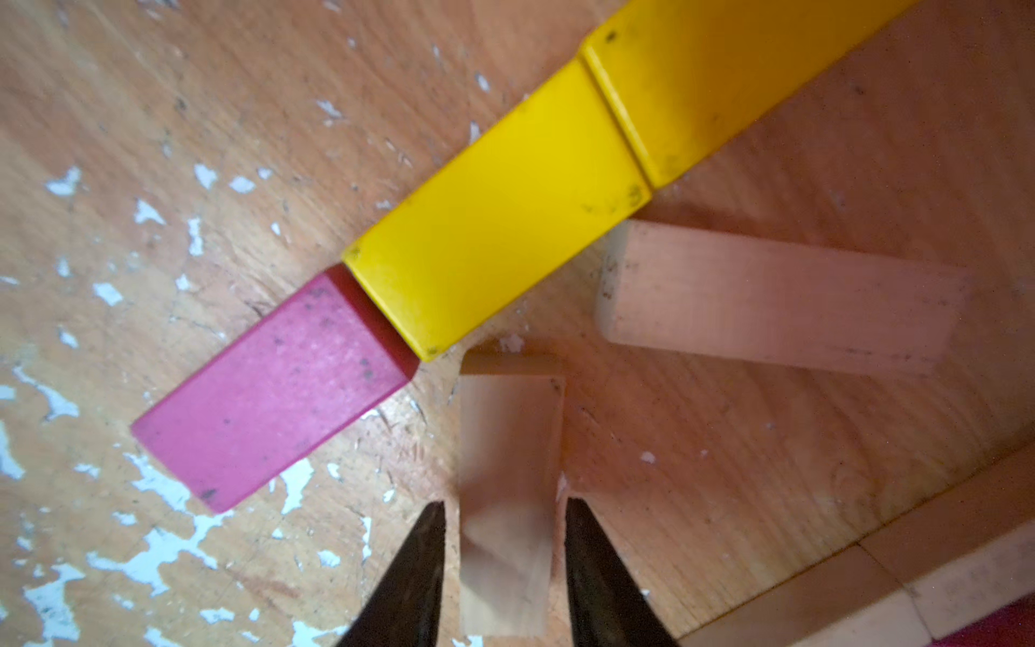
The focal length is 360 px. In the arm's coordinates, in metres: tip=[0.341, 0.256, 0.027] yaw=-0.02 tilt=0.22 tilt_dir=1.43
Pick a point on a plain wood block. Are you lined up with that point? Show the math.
Plain wood block: pixel (509, 476)
Spot straight below the gripper: (509, 522)
Offset right in the picture ~ 0.000 m
Offset up in the picture ~ 0.017 m
Picture right, in the arm's axes = (cos(yaw), sin(yaw)) = (cos(-0.02), sin(-0.02)) = (1.000, -0.020)
Picture up, in the arm's axes = (-sin(yaw), cos(yaw)) = (0.020, 1.000)
Move = offset right * picture right + offset up * picture up = 0.000 * (1.000, -0.020) + 0.017 * (0.020, 1.000) = (0.000, 0.017) m
Goal = tip + move = (0.341, 0.256) + (0.000, 0.017) = (0.341, 0.273) m
Length of the move = sqrt(0.000**2 + 0.017**2) = 0.017 m
Lined up (within 0.02 m)? 0.017 < 0.02, so yes
